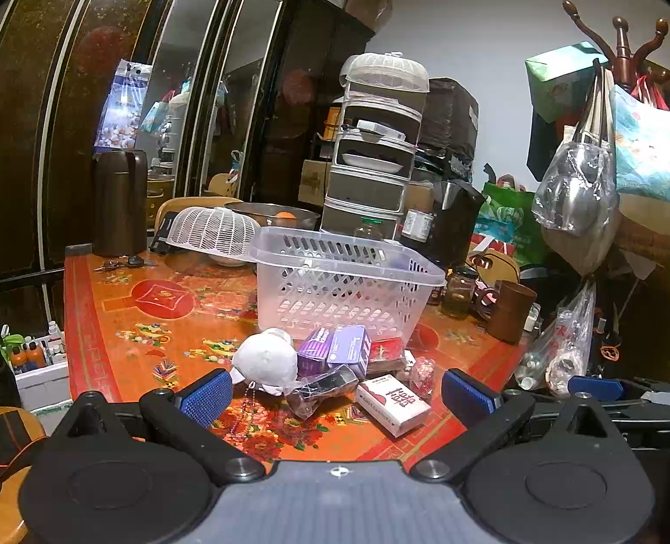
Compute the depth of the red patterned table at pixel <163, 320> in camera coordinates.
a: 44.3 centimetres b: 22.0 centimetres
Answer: a: 44.3 centimetres
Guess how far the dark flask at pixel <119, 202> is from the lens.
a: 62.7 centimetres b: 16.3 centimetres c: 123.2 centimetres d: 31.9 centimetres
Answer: a: 62.7 centimetres
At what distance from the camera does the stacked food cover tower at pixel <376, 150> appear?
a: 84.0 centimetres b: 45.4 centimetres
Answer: a: 84.0 centimetres
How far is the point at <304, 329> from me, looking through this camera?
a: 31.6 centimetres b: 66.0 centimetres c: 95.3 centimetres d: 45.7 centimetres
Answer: d: 45.7 centimetres
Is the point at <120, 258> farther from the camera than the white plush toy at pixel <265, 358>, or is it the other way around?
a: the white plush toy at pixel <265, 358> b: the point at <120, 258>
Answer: b: the point at <120, 258>
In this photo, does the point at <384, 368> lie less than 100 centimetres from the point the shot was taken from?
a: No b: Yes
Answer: b: Yes
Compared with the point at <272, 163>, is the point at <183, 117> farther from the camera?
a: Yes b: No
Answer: b: No
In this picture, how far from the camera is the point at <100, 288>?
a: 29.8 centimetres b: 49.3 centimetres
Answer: b: 49.3 centimetres
